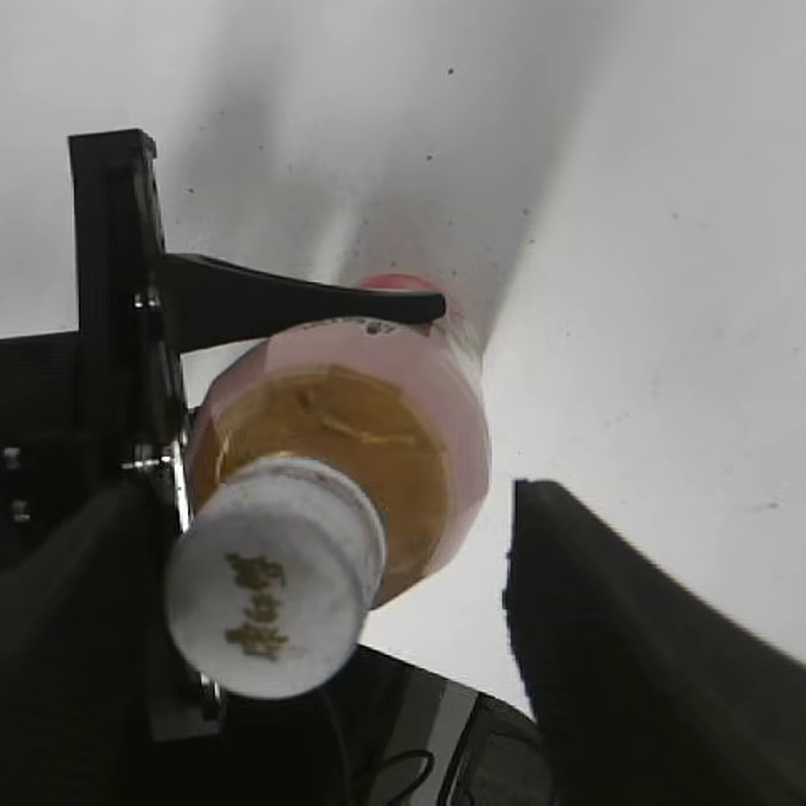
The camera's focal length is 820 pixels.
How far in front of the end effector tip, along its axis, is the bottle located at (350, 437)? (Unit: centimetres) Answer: 2.3 centimetres
